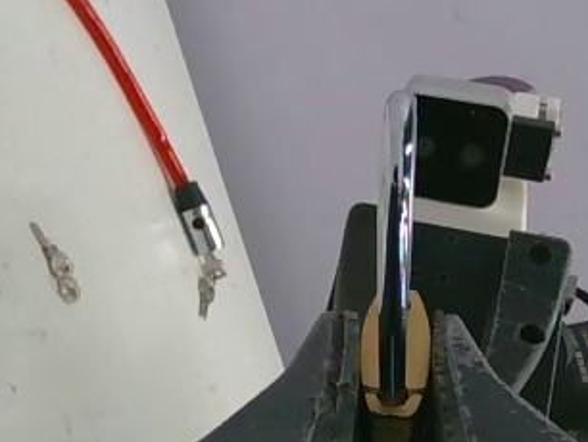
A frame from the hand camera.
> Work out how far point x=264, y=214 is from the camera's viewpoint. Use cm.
Approximately 83 cm.
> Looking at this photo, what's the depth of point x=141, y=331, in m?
Approximately 0.51 m.
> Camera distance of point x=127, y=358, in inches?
Approximately 19 in.
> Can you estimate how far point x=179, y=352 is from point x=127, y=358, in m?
Approximately 0.08 m.
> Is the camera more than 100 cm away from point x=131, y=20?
Nope.
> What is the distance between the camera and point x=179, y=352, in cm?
Approximately 55 cm.
